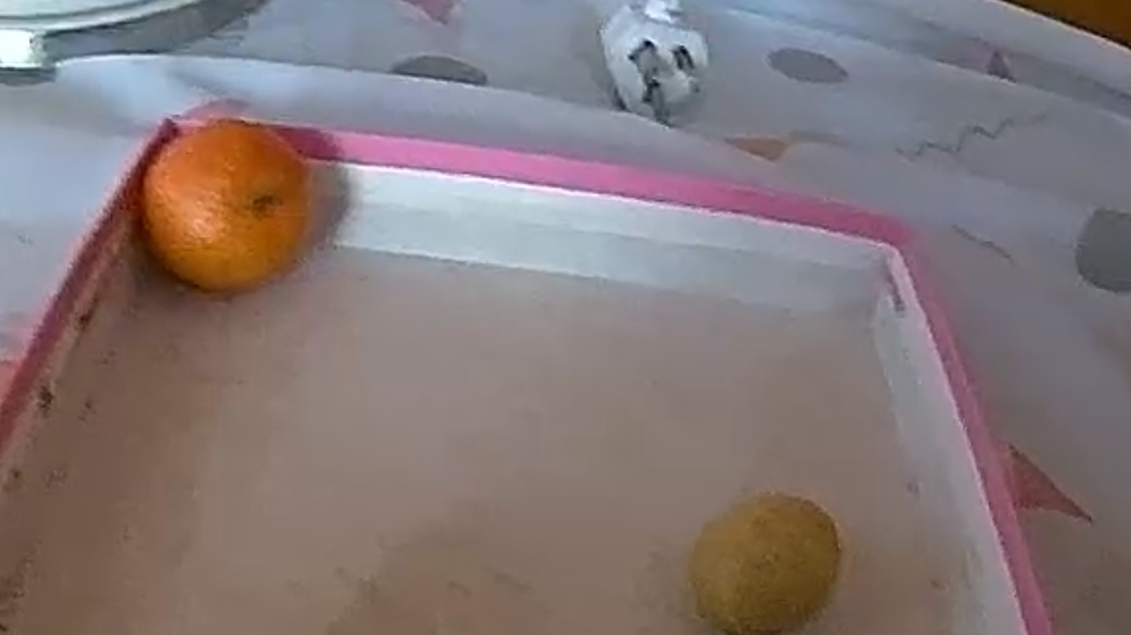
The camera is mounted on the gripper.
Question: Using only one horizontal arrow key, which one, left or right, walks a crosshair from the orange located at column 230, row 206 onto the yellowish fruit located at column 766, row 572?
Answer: Right.

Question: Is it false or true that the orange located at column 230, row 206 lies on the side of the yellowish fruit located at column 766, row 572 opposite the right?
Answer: True.

